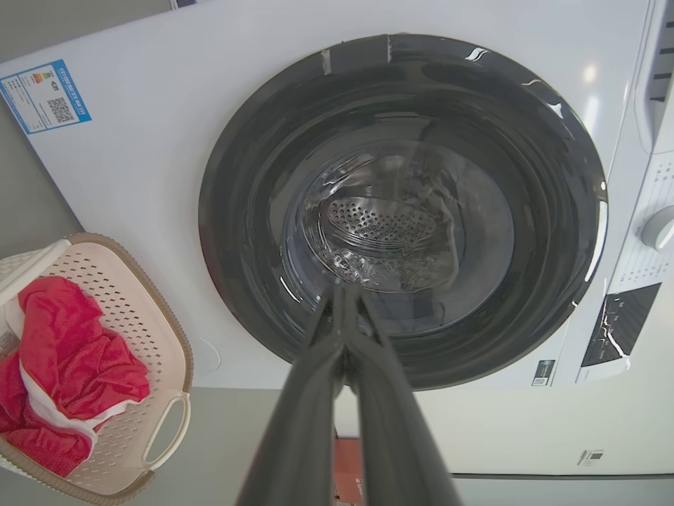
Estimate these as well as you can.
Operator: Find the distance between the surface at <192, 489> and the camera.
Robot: Roughly 734 mm from the viewpoint.
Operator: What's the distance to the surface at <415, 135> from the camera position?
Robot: 387 mm.
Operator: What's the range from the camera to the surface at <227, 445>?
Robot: Somewhere near 865 mm.
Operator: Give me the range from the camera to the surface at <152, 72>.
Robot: Depth: 390 mm.
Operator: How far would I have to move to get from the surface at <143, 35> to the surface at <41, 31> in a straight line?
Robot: Just about 139 mm.
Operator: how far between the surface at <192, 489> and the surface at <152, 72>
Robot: Just about 801 mm.
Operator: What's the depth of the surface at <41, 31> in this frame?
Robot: It's 398 mm away.
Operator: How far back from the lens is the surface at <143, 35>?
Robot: The surface at <143, 35> sits about 372 mm away.
